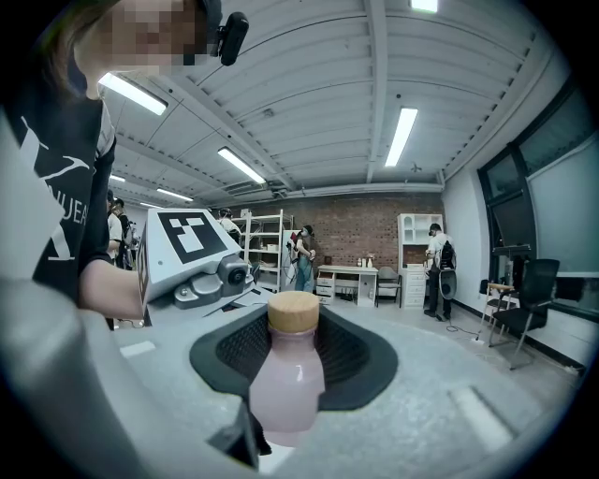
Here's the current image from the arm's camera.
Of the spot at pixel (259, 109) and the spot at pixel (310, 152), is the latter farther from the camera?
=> yes
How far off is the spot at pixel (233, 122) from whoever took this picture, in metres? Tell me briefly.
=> Maybe 1.56 m.
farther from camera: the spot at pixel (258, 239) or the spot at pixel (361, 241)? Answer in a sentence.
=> The farther one is the spot at pixel (258, 239).
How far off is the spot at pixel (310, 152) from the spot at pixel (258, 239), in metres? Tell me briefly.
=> Somewhere around 2.53 m.
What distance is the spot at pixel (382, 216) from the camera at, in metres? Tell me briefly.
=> Roughly 2.92 m from the viewpoint.
